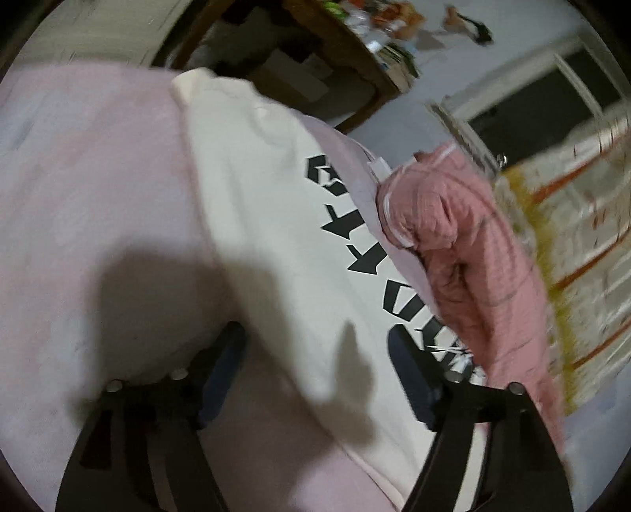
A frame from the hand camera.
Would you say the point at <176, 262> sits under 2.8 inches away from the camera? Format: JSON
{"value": false}

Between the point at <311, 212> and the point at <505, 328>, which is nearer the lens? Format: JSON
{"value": "point at <311, 212>"}

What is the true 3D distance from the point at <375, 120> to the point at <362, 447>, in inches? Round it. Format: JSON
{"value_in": 49}

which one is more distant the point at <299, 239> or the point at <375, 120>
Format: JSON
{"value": "point at <375, 120>"}

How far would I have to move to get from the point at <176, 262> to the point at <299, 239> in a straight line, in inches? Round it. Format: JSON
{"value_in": 3}

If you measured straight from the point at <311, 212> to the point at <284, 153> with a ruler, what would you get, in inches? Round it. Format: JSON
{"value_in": 2}

